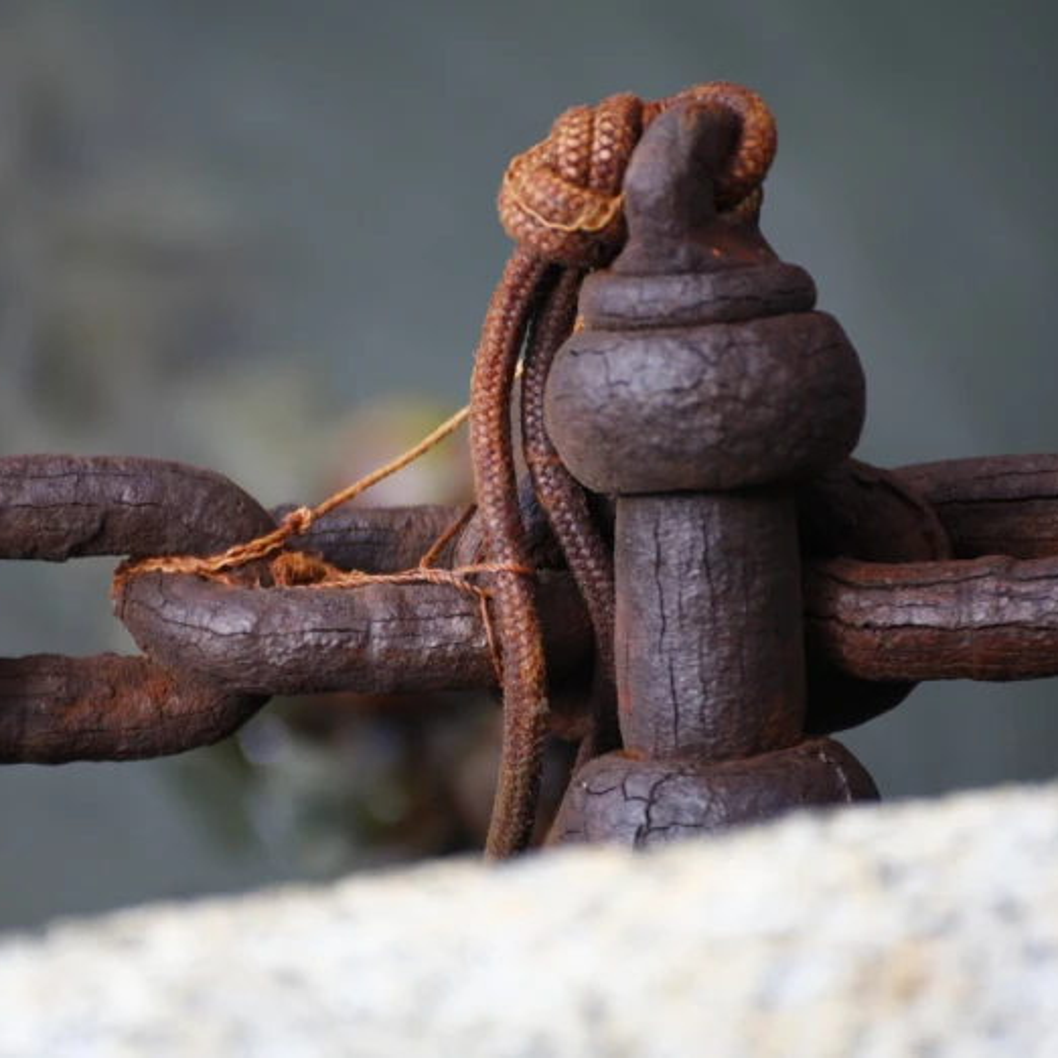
Depth to the orange twine @ (x=327, y=572), please.
(a) 258.4 cm
(b) 134.9 cm
(c) 70.4 cm
Answer: (c)
Figure out the length of the rope knot @ (x=596, y=161).
(a) 6.9 cm
(b) 3.3 cm
(c) 1.6 cm
(d) 14.5 cm
Answer: (a)
